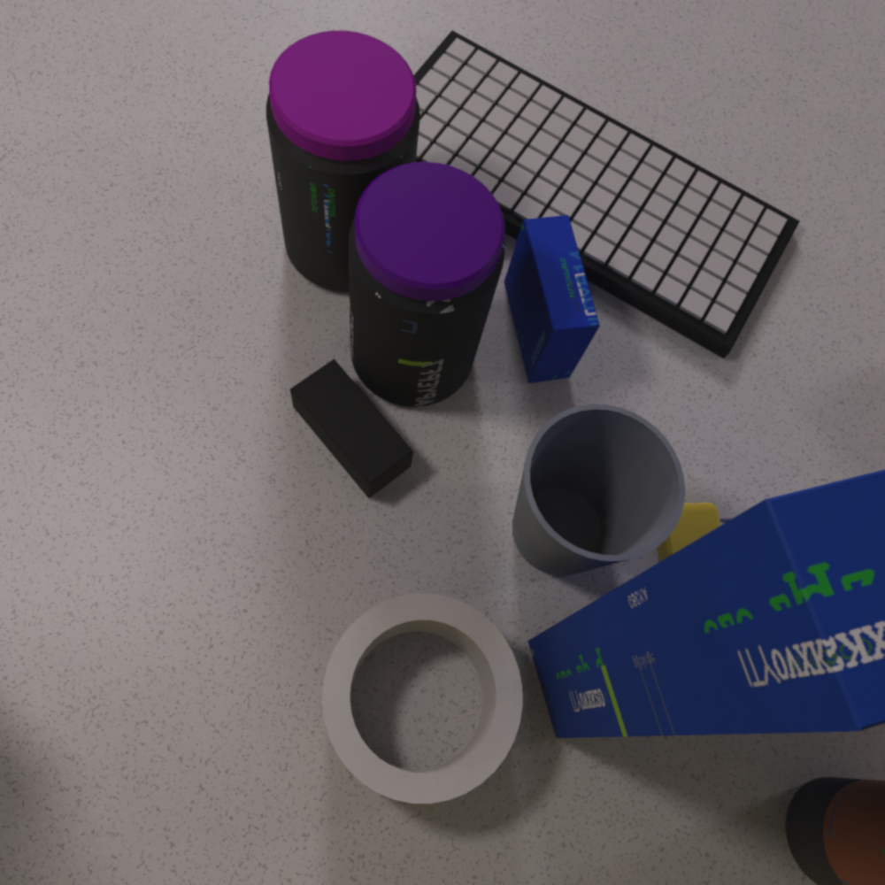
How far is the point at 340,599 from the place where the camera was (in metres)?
0.48

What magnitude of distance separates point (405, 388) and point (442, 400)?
0.120 feet

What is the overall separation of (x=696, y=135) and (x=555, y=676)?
0.43m

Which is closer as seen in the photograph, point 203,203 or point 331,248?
point 331,248

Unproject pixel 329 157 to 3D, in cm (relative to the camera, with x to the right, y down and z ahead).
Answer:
(-5.9, -15.0, 42.5)

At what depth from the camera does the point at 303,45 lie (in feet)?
1.42

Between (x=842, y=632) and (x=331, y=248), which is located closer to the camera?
(x=842, y=632)

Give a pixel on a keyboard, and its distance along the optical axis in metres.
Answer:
(608, 189), 0.584 metres

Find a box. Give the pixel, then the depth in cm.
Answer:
(736,628), 22.9 cm

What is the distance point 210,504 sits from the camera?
1.614 ft

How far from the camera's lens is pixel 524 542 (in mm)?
469

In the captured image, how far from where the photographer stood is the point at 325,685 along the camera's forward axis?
1.367 ft

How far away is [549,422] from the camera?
0.42 meters

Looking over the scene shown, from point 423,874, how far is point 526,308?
13.19 inches

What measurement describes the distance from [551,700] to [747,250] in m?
0.34

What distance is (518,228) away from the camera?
56.8 centimetres

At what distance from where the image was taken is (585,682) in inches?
15.13

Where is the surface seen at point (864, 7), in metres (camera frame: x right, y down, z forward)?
(0.363, -0.374, 0.698)

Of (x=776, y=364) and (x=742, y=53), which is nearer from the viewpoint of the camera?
(x=776, y=364)
